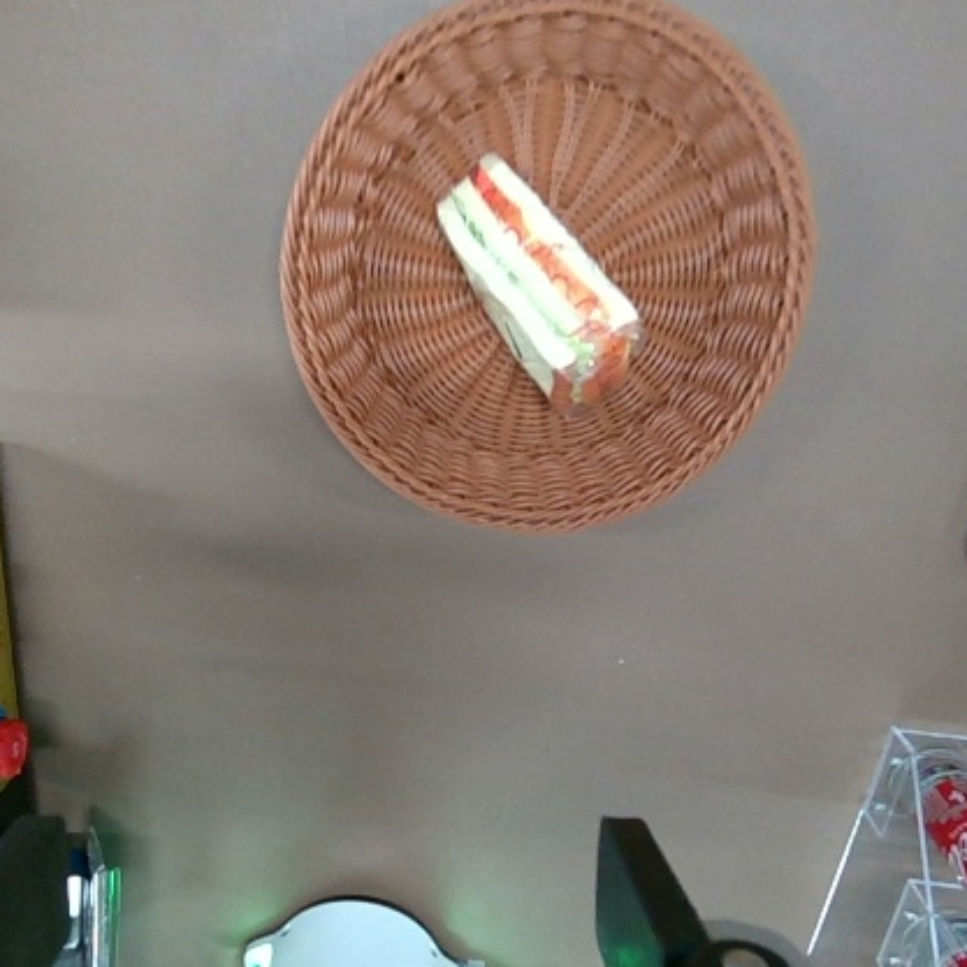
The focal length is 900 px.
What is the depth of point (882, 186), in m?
0.517
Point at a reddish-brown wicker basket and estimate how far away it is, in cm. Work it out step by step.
Location: (657, 142)
Opposite edges: (284, 256), (812, 256)
Span in the image = 812 - 284 = 528 px
Physical span ≈ 28.9 cm
Distance = focal length · physical span / span in the image = 900 · 28.9 / 528 = 49.3 cm
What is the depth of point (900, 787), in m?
0.662
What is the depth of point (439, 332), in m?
0.554
